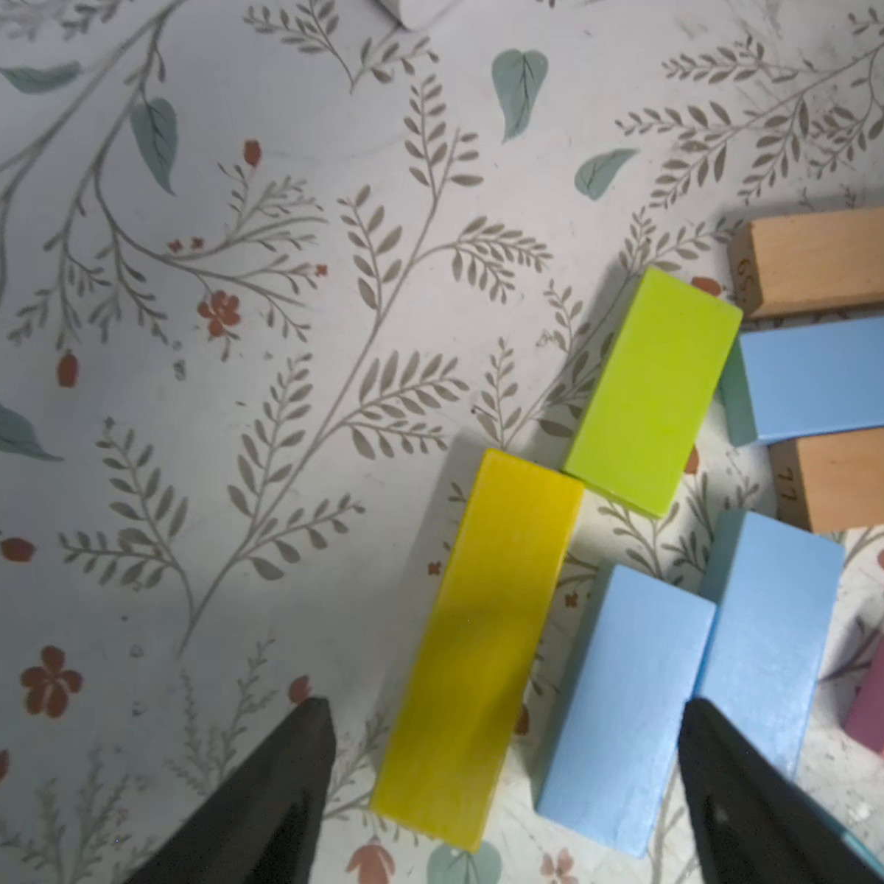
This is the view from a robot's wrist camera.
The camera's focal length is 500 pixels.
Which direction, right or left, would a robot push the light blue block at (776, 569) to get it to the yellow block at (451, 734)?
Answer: left
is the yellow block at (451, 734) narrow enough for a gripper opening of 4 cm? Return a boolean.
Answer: true
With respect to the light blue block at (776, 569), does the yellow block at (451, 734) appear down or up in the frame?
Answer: down
